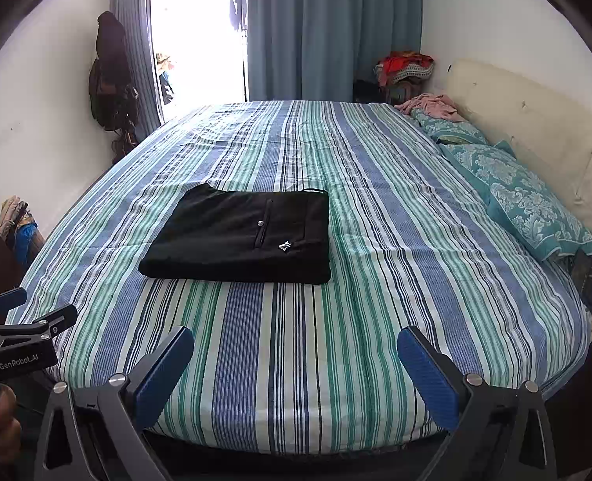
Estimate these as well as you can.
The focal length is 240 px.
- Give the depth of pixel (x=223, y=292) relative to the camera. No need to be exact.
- I'd estimate 14 in.
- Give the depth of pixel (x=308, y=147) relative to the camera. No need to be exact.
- I'd estimate 33 in.
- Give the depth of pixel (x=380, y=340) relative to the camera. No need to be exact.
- I'd estimate 12 in.
